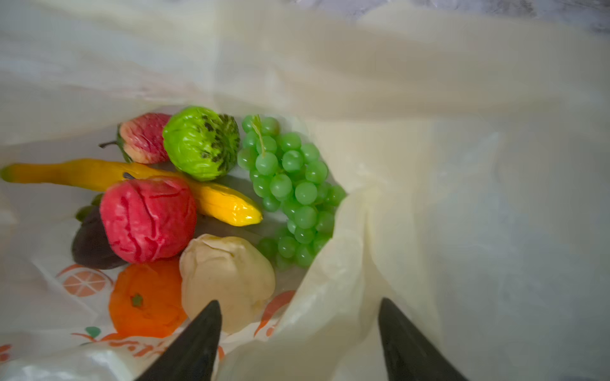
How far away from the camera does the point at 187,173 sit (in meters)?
0.20

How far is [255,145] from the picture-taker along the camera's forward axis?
190mm

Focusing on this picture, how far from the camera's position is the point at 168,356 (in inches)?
2.54

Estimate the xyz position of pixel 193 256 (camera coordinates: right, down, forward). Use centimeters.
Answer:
(-8.6, 5.0, 17.1)

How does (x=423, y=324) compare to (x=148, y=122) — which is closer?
(x=423, y=324)

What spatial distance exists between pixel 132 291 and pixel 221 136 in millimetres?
140

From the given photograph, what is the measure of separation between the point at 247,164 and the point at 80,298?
0.18 m

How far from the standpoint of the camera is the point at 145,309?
6.63 inches

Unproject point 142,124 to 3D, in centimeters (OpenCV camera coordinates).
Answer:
(-15.3, -5.9, 20.6)

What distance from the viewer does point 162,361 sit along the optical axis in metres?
0.06

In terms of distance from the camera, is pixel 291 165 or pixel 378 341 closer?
pixel 378 341

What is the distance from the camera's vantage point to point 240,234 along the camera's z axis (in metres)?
0.22

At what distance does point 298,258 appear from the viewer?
18.3 centimetres

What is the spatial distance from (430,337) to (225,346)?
0.16 meters

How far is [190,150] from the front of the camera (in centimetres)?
18.3

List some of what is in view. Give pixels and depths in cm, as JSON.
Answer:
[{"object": "long yellow banana", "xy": [224, 201], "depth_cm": 19.6}, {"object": "reddish strawberry", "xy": [143, 137], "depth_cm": 20.5}, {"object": "wrinkled red apple", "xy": [148, 217], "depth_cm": 16.1}, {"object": "orange", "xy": [145, 297], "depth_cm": 17.2}, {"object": "round green citrus", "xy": [201, 141], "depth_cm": 18.2}]

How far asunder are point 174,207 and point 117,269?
3.33 inches
